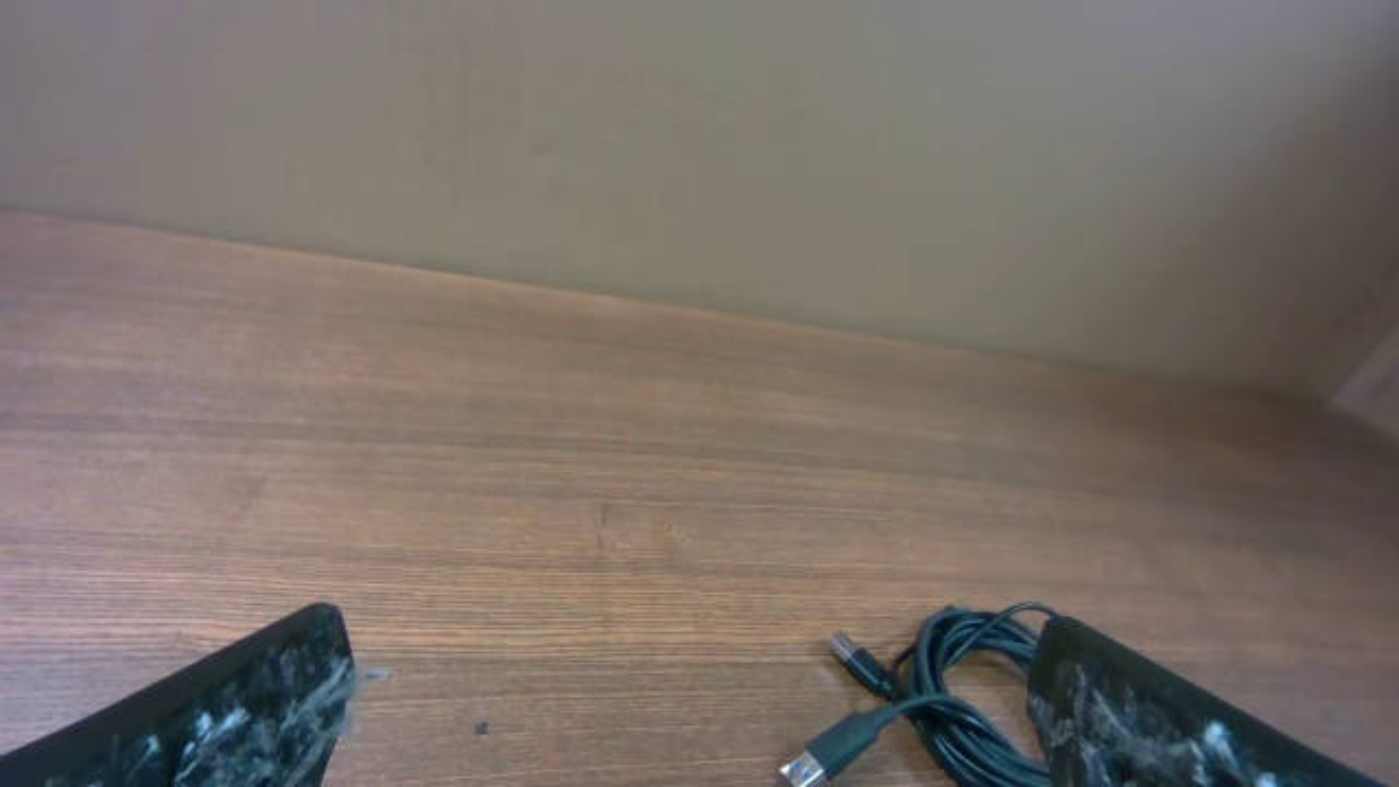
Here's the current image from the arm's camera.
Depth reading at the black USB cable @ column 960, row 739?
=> 11.2 inches.
